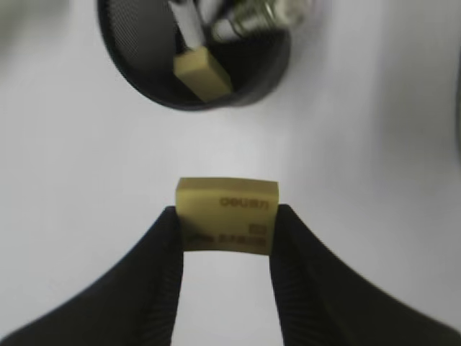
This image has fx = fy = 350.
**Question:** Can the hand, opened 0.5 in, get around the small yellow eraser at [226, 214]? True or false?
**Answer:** false

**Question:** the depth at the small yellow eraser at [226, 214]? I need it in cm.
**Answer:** 10.6

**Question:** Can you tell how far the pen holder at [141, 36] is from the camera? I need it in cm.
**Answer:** 18.5

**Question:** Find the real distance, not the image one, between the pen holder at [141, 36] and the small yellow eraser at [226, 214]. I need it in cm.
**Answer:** 12.1

